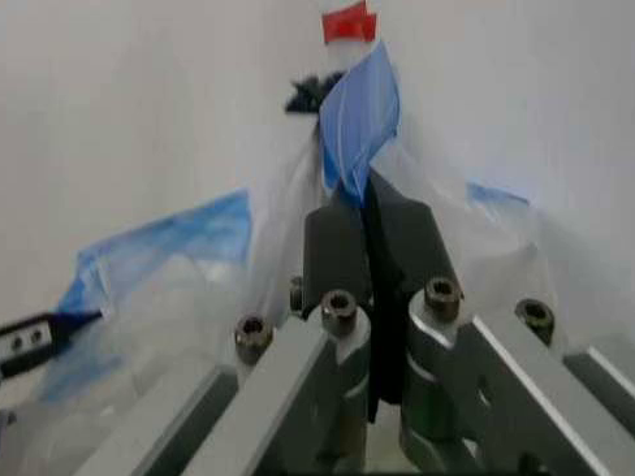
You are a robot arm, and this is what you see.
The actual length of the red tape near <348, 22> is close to 6.1 centimeters.
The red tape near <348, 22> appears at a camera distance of 44.6 centimeters.
